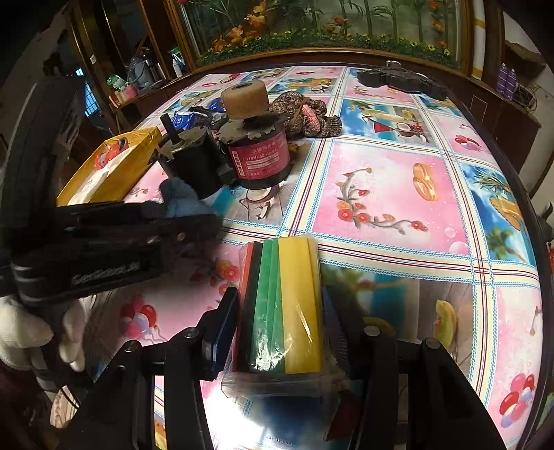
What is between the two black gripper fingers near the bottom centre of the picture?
It is a striped pack wrapped in clear plastic.
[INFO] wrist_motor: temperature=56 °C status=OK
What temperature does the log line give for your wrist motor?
The log gives the wrist motor temperature as 56 °C.
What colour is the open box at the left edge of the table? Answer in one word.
Yellow
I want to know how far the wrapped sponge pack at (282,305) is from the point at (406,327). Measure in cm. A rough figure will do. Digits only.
8
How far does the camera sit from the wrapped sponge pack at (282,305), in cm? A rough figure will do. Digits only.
10
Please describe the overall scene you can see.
A table with a bright, fruit-patterned cloth holds a striped pack in clear plastic, with dark containers, a knitted-looking item and an open box further back. Black gripper fingers reach in from the bottom, and another black mechanical arm and a pale gloved hand are at the left. Flowers and plants show behind glass at the back.
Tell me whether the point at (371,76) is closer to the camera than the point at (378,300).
no
